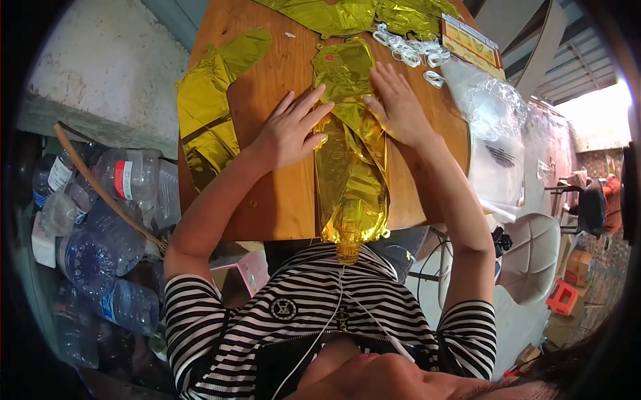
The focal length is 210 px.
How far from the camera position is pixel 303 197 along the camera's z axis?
0.350m

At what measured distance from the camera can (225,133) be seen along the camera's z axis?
1.124 feet

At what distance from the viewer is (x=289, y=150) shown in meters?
0.310

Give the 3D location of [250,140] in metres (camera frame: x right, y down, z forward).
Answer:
(-0.133, -0.095, 0.349)

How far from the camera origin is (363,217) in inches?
13.69

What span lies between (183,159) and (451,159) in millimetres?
494

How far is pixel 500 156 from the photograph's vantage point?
0.336m

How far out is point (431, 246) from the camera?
104.8cm

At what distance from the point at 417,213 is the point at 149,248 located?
1073 mm

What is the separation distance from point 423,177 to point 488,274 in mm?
212

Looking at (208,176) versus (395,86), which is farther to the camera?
(208,176)

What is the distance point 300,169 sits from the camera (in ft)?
1.142

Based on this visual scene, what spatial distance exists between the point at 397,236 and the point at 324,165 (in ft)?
1.064

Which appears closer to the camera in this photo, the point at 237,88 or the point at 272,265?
the point at 237,88

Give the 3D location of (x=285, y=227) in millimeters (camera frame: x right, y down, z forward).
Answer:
(-67, 60, 350)

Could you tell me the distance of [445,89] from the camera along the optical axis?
0.344 metres

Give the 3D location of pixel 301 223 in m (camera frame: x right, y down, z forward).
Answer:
(-0.038, 0.052, 0.350)

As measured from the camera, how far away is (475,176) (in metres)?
0.334

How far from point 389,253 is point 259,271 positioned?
624 millimetres

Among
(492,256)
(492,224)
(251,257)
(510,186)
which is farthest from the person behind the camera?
(251,257)

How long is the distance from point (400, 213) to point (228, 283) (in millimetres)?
1048

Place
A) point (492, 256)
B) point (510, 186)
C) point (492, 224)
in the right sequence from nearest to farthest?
point (492, 256), point (510, 186), point (492, 224)
